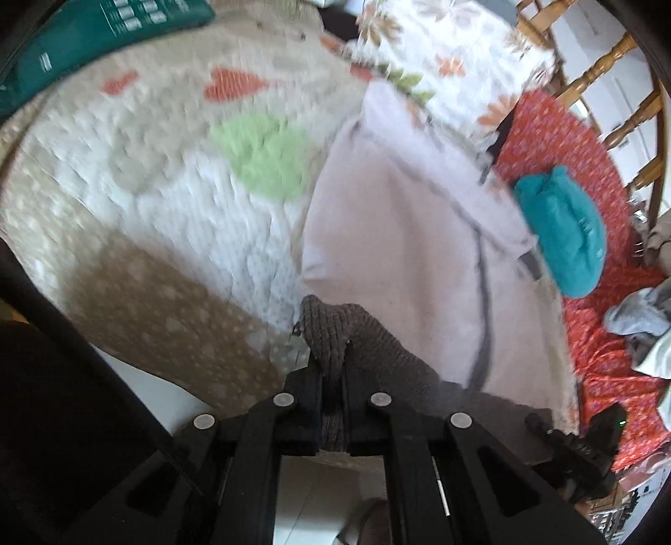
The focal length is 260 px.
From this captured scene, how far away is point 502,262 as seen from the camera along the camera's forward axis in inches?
11.32

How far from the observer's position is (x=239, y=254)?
146 mm

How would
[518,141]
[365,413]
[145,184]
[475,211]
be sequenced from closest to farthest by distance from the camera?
[365,413]
[145,184]
[475,211]
[518,141]

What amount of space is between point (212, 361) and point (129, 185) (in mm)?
128

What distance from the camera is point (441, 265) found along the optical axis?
199 millimetres

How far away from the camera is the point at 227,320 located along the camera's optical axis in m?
0.147

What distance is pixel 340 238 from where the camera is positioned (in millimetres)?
157

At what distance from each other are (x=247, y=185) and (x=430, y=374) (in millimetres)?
167

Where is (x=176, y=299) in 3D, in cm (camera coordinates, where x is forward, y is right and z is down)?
(13.6, -9.5, 1.2)

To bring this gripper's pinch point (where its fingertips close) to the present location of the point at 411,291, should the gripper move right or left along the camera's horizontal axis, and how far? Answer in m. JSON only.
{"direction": "right", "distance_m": 0.054}

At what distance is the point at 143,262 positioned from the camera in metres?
0.123

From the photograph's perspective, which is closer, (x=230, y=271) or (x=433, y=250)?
(x=230, y=271)

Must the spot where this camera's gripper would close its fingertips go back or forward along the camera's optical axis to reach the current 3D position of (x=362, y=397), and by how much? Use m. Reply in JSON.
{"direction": "back", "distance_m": 0.055}

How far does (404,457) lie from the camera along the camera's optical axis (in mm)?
49

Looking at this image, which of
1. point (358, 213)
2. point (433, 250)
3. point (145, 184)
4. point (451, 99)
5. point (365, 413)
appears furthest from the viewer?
point (451, 99)

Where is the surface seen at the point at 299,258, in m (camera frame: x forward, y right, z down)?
(0.160, -0.021, -0.014)

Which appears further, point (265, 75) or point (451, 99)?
point (451, 99)

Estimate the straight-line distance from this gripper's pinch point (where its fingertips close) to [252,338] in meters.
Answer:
0.053

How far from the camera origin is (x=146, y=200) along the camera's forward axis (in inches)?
4.78

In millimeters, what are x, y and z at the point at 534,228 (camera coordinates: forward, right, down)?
(492, 507, -131)

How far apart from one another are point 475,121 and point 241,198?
561 mm

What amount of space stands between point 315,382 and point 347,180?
0.149 m

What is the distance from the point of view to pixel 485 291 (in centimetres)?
23.0

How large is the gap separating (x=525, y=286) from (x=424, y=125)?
323mm

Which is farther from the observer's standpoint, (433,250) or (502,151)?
(502,151)

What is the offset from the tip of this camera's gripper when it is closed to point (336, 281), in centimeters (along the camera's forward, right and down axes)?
(1.6, 0.3, -3.4)

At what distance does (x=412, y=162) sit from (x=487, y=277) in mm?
151
